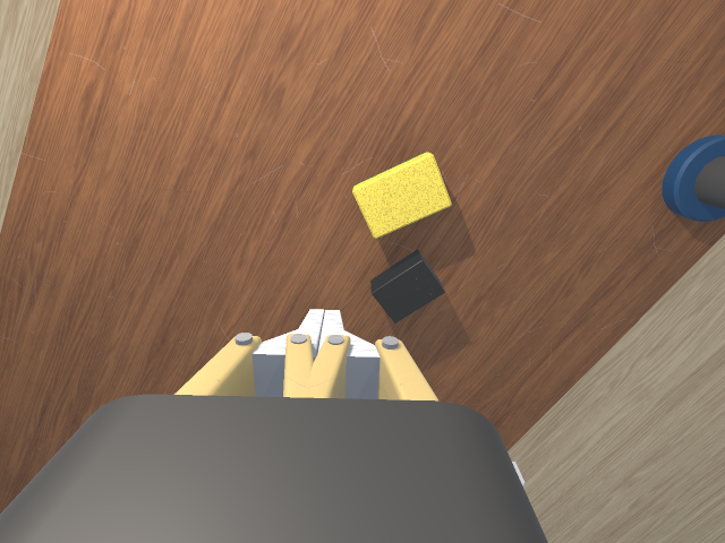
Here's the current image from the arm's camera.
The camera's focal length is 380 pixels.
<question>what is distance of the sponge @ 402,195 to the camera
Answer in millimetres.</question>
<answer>The depth is 391 millimetres.</answer>
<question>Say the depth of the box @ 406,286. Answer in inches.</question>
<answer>It's 16.7 inches away.</answer>
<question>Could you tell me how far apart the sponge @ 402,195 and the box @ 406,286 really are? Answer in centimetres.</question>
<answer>I get 10.2 centimetres.</answer>
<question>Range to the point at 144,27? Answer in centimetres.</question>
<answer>It's 36.9 centimetres away.</answer>
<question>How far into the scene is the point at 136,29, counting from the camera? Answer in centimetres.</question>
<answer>It's 36.9 centimetres away.</answer>
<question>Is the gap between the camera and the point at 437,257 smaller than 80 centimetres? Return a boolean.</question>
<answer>true</answer>
